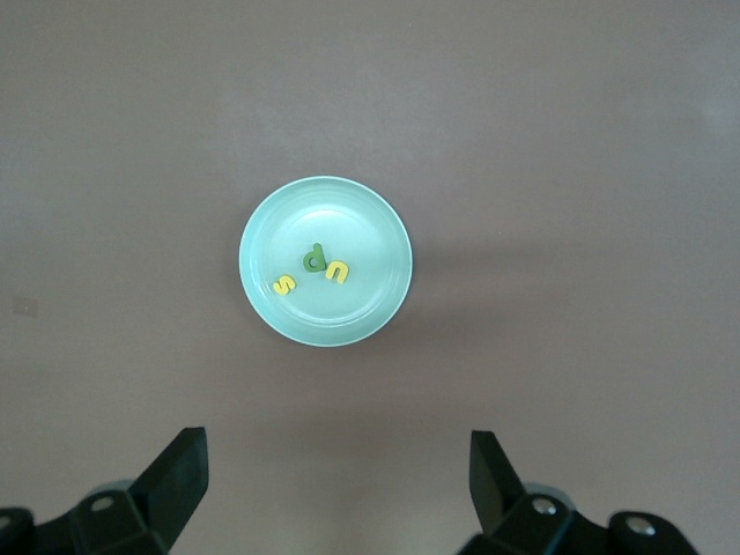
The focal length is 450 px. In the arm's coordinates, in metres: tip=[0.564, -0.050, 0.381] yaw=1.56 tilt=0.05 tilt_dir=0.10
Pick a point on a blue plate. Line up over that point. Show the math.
Blue plate: pixel (325, 249)
Going straight down, the gripper lands at: (358, 276)
Offset right in the picture ≈ -0.038 m
Offset up in the picture ≈ 0.034 m
Picture right, in the arm's axes = (cos(yaw), sin(yaw)) = (cos(1.56), sin(1.56)) = (0.011, 1.000)
Picture up, in the arm's axes = (-sin(yaw), cos(yaw)) = (-1.000, 0.011)
Move = offset right × picture right + offset up × picture up = -0.038 × (0.011, 1.000) + 0.034 × (-1.000, 0.011) = (-0.034, -0.038) m
Target = tip + move = (0.564, -0.050) + (-0.034, -0.038) = (0.530, -0.088) m
Length of the move = √((-0.034)² + (-0.038)²) = 0.051 m
Lined up before moving (within 0.02 m)? 0.051 ≥ 0.02, so no
